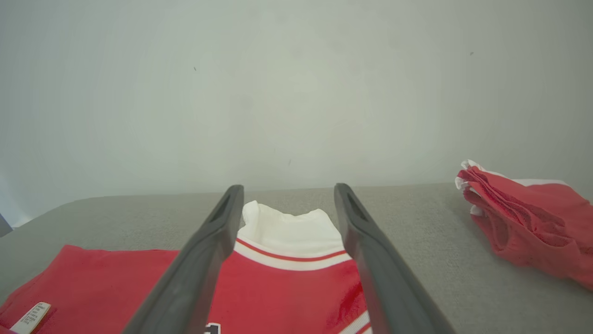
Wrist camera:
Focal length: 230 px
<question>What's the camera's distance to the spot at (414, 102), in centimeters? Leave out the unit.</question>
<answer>47.7</answer>
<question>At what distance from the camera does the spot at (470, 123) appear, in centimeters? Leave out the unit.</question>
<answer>47.5</answer>
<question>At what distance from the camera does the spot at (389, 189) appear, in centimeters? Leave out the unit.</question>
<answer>39.7</answer>
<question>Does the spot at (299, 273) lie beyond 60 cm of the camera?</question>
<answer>no</answer>
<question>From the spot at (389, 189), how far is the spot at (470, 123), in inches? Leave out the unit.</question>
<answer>10.4</answer>
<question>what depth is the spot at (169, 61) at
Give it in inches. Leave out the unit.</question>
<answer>20.3</answer>
